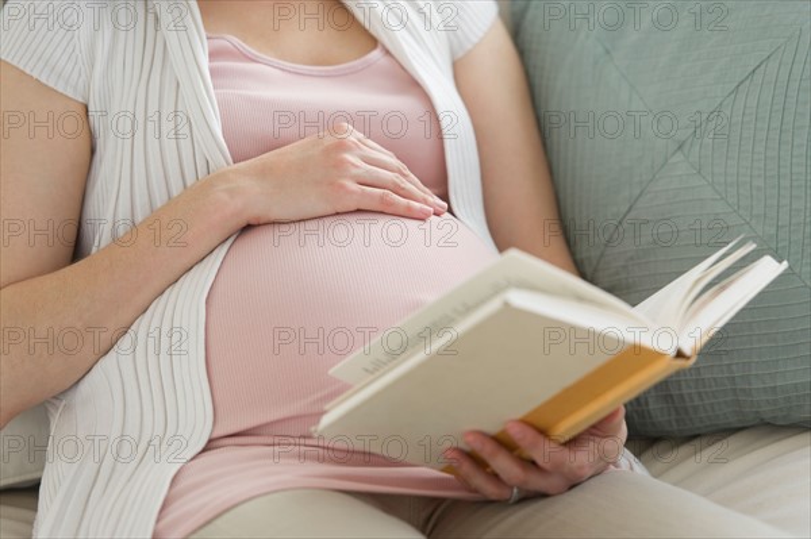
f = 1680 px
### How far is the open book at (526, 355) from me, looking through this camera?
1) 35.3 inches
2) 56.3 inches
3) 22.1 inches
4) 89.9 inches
1)

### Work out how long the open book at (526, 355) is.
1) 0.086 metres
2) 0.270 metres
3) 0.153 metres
2)

